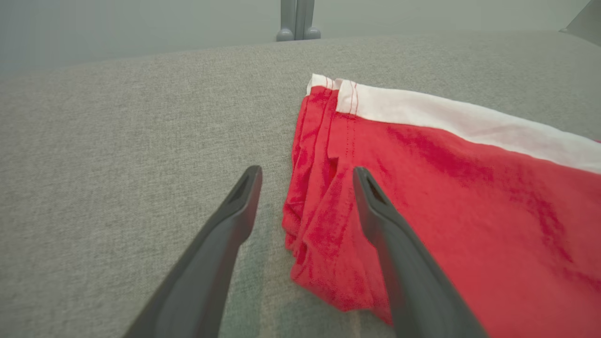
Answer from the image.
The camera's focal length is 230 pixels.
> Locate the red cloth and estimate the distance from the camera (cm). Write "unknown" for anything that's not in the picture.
(470,211), 12.6 cm
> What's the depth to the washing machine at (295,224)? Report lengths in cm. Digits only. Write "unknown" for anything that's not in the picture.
unknown
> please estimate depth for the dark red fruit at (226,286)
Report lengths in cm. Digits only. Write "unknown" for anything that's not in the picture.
unknown
